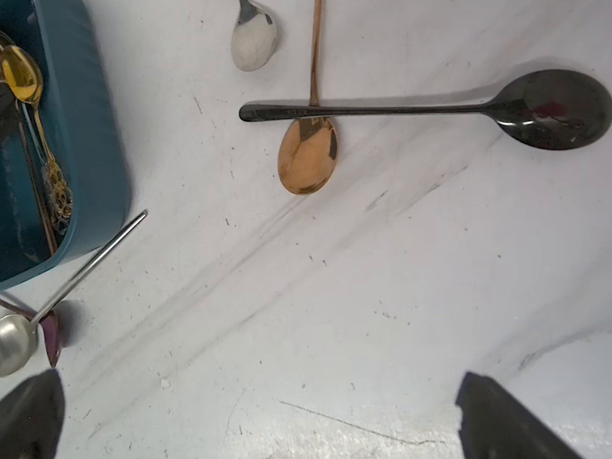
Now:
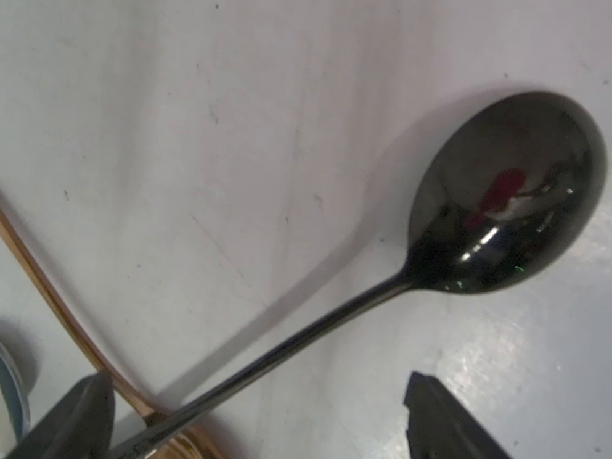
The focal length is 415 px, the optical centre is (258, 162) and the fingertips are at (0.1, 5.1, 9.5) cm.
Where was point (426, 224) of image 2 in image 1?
[508, 100]
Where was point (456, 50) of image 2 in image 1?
[581, 43]
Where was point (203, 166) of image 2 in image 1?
[429, 15]
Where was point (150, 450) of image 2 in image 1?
[306, 114]
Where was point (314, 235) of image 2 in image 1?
[453, 79]
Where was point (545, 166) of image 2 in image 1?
[575, 116]
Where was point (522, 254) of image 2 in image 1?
[535, 140]
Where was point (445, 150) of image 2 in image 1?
[541, 76]
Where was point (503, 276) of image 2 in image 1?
[524, 142]
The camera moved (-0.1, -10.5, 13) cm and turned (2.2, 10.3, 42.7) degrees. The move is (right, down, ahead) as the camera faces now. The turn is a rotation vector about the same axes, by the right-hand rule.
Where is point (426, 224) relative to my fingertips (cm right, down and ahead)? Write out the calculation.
In image 1: (508, 100)
Lens distortion: small
Without the rotation = (508, 100) rotated by (-2.2, -10.3, -42.7) degrees = (328, 3)
Shift in y = 3 - 224 = -221 px
Pixels from centre = 3 - 162 = -159 px
Depth = (focal length × move down - pixels from centre × move ahead) / shift = (415 × (-10.5) - (-159) × 13) / (-221) = (-4357.5 - (-2067)) / (-221) = -2290.5 / (-221) = 10.4 cm
Right of the camera = (x - centre x) × depth / focal length = (426 - 258) × 10.4 / 415 = 4.2 cm
Down from the camera = (y - centre y) × depth / focal length = (224 - 162) × 10.4 / 415 = 1.6 cm
From the fingertips = (right, down, depth) - fingertips = (4.2, 1.6, 10.4) - (0.1, 5.1, 9.5) = (4.1, -3.5, 0.9) cm
Between the fingers? no
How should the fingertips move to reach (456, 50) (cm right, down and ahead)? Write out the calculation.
In image 1: (581, 43)
Lens distortion: small
Without the rotation = (581, 43) rotated by (-2.2, -10.3, -42.7) degrees = (339, -75)
Shift in y = -75 - 50 = -125 px
Pixels from centre = -75 - 162 = -237 px
Depth = (focal length × move down - pixels from centre × move ahead) / shift = (415 × (-10.5) - (-237) × 13) / (-125) = (-4357.5 - (-3081)) / (-125) = -1276.5 / (-125) = 10.2 cm
Right of the camera ≈ 4.9 cm
Down from the camera ≈ -2.6 cm
From the fingertips = (right, down, depth) - fingertips = (4.9, -2.6, 10.2) - (0.1, 5.1, 9.5) = (4.8, -7.7, 0.7) cm
Between the fingers? no
